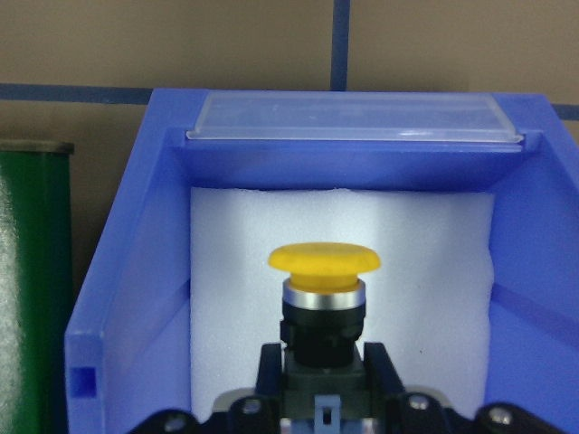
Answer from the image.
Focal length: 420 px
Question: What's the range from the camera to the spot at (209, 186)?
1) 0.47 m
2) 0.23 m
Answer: 2) 0.23 m

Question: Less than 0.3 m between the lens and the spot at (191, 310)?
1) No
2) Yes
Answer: 2) Yes

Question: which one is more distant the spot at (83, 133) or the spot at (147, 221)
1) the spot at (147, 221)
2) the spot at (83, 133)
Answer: 2) the spot at (83, 133)

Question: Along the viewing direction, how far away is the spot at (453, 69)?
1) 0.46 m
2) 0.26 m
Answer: 2) 0.26 m

